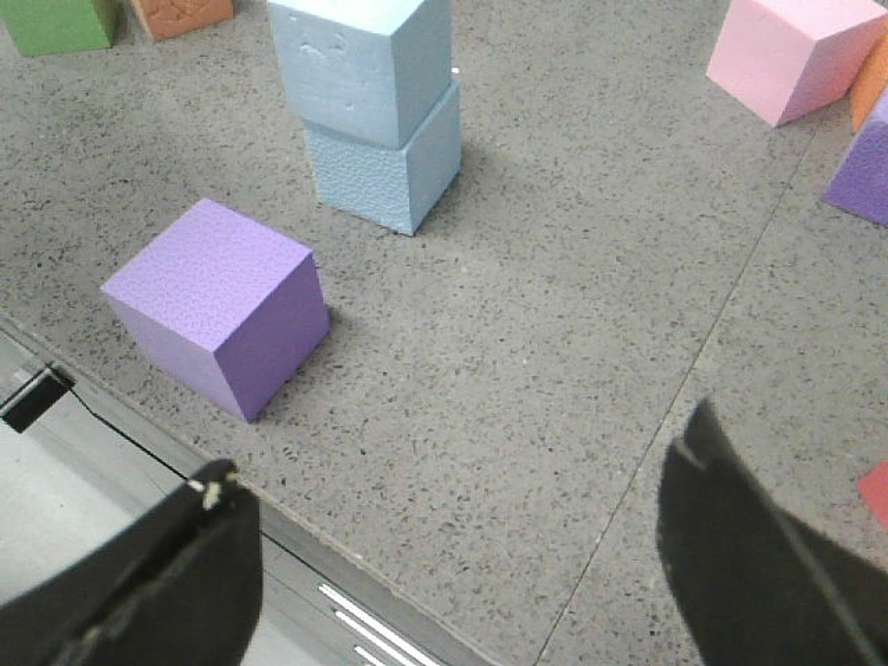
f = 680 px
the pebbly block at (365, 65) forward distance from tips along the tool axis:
20.9 cm.
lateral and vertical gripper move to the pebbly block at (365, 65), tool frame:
3.6 cm left, then 6.8 cm up.
